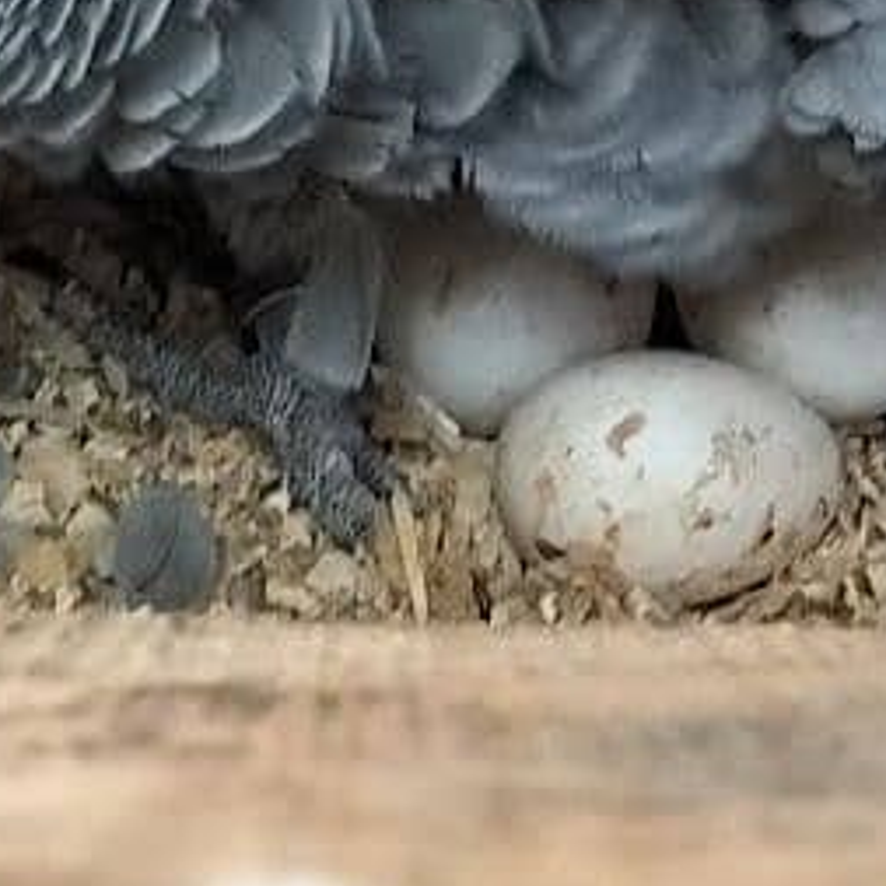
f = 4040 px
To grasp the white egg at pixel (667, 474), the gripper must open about 27 mm.
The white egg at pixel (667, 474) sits 456 mm from the camera.
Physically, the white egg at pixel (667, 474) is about 39 mm in length.
